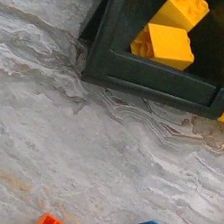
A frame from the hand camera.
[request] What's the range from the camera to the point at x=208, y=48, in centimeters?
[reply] 29.9 cm
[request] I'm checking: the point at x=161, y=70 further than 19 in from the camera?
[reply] no
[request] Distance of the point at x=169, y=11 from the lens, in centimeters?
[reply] 29.5 cm
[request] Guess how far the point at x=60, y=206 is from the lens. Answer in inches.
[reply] 8.6 in
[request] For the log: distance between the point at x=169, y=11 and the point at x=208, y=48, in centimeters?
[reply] 4.7 cm
